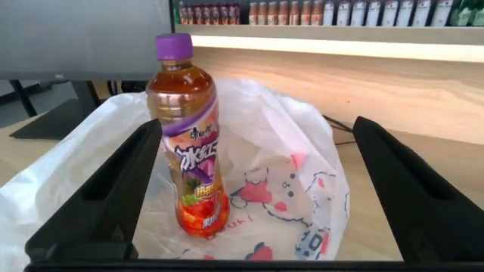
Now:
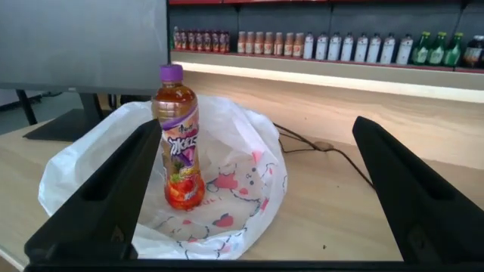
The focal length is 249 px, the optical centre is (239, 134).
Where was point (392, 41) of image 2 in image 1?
[427, 2]
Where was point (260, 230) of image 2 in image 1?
out of view
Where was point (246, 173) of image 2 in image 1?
[283, 181]
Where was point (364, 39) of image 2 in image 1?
[394, 3]
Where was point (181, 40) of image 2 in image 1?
[188, 16]
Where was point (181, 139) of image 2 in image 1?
[195, 148]
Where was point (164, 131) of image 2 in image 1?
[168, 138]
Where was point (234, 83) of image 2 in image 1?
[255, 60]
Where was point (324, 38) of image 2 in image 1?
[346, 5]
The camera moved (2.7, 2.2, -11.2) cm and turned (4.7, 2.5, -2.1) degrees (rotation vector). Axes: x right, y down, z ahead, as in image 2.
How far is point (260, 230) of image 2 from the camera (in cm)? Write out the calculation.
Same point in image 1: out of view, so can't triangulate
Estimated depth: about 30.8 cm
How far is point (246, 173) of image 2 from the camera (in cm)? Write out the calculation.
Same point in image 1: (283, 181)
Lens distortion: small
Without the rotation = (283, 181) rotated by (-4.7, -2.5, 2.1) degrees = (270, 204)
Parallax in y = 204 - 173 = 31 px
Pixels from centre = 204 - 134 = 70 px
Depth = (focal length * move down - pixels from centre * move ahead) / parallax = (249 * 2.2 - 70 * (-11.2)) / 31 = (547.8 - (-784)) / 31 = 1331.8 / 31 = 43.0 cm
